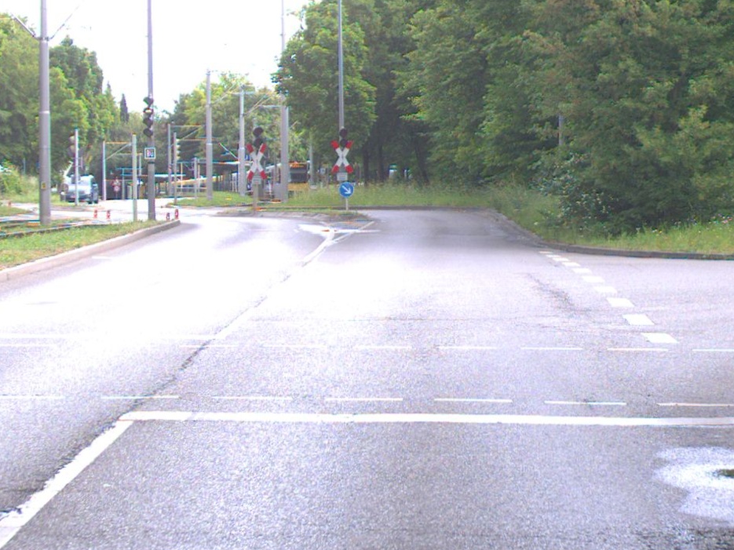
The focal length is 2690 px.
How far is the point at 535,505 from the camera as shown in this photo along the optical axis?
39.1 feet

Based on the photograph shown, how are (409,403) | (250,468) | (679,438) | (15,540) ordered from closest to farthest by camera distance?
(15,540) < (250,468) < (679,438) < (409,403)

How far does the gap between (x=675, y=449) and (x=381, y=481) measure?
2216 mm

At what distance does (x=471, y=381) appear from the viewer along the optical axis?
61.8ft

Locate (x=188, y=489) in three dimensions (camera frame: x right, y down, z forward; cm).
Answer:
(-81, 97, 1226)

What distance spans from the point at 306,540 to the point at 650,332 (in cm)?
1450

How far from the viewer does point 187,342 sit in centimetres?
2273

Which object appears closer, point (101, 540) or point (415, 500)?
point (101, 540)

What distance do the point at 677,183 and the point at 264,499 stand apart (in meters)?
41.0

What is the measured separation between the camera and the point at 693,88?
51.7 m

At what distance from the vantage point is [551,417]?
1606 cm

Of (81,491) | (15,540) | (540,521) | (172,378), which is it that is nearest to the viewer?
(15,540)

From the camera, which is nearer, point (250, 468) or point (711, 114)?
point (250, 468)

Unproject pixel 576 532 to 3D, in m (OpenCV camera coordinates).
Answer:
(0.86, 1.05, 11.09)

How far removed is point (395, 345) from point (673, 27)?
30.2 metres

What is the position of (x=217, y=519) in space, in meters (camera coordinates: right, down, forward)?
(-0.64, 1.03, 11.47)

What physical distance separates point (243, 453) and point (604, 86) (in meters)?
40.7

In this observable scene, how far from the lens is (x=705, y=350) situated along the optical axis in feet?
72.6

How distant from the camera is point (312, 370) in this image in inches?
776

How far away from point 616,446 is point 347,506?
300 centimetres

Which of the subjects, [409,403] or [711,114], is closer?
[409,403]

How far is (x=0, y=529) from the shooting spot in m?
11.1

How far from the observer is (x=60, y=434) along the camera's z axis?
14.9 metres
